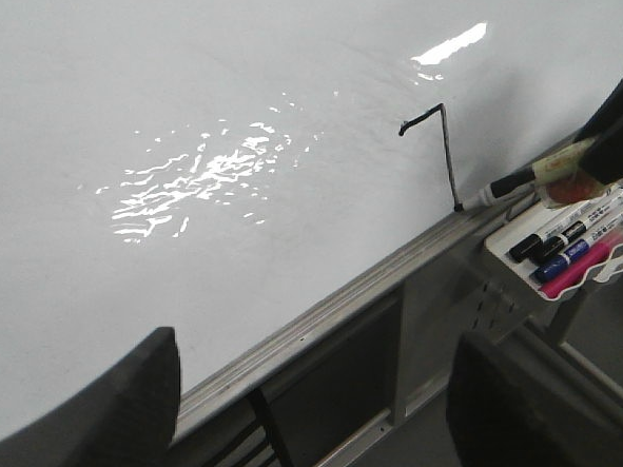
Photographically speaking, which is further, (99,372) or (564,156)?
(564,156)

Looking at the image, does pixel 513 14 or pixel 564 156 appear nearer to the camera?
pixel 564 156

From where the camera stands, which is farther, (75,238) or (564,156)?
(564,156)

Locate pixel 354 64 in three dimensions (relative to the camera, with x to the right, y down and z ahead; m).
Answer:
(0.026, -0.103, 0.315)

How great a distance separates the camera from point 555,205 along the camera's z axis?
328 millimetres

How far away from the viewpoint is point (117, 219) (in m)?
0.265

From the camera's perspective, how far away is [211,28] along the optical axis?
27.7 centimetres

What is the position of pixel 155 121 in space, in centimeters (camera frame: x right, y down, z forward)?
(-8.1, -5.8, 27.0)

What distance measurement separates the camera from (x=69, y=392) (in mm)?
258

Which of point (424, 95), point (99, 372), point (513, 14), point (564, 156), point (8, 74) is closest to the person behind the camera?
point (8, 74)

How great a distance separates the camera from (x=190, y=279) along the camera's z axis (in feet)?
0.928

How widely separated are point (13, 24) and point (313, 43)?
0.153m

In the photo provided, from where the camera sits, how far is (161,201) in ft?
0.899

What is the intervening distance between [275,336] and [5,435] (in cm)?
13.8

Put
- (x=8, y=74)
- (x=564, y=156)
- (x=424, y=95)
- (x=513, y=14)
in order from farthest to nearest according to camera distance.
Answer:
(x=513, y=14) > (x=424, y=95) > (x=564, y=156) > (x=8, y=74)

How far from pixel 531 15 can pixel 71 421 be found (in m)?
0.389

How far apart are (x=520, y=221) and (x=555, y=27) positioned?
0.209 meters

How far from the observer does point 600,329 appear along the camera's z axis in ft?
3.927

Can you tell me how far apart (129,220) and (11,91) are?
7.9cm

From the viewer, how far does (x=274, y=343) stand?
12.03 inches

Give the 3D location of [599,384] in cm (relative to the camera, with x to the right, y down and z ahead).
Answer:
(58.9, 30.8, 107.8)

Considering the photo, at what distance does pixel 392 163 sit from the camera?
33.2cm

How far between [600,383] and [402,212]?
96.4cm
